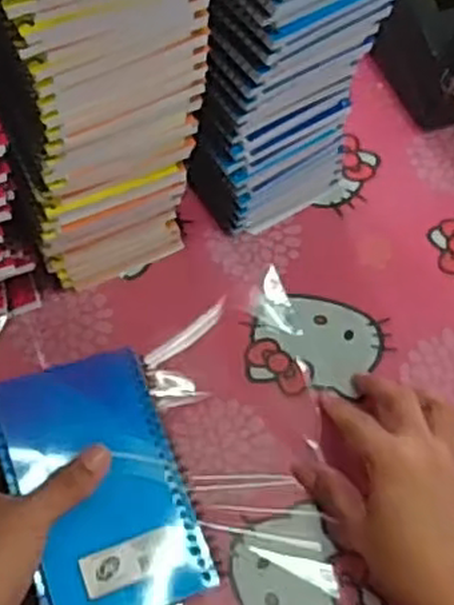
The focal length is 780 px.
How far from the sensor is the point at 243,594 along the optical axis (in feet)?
1.489

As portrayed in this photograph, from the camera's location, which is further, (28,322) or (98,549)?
(28,322)

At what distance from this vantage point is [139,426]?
0.420 m

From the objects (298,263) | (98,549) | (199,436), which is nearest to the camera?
(98,549)

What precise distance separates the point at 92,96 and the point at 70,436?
17.5 cm

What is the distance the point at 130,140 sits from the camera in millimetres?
409

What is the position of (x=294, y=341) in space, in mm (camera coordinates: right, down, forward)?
(43, 25, 522)

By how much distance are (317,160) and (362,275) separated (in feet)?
0.278

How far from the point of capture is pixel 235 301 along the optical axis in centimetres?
52.5

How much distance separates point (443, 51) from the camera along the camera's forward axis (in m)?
0.564

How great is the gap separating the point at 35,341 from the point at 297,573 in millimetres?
210

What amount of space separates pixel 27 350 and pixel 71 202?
0.116 metres

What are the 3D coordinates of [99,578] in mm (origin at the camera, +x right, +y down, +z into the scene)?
(-63, 135, 385)

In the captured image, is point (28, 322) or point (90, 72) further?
point (28, 322)

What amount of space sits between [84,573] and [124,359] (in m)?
0.112

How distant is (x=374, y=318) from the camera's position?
533 mm

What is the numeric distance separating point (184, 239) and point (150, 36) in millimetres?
210

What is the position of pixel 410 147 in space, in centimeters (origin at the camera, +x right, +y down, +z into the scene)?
(13.7, -11.8, 59.7)

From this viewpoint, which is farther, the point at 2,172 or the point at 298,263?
the point at 298,263

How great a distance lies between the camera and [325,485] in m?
0.469

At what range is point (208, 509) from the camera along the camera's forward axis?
47.0cm

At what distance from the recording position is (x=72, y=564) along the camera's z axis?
1.251 feet

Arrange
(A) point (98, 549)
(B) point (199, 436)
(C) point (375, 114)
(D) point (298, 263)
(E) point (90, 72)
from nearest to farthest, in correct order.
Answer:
(E) point (90, 72)
(A) point (98, 549)
(B) point (199, 436)
(D) point (298, 263)
(C) point (375, 114)
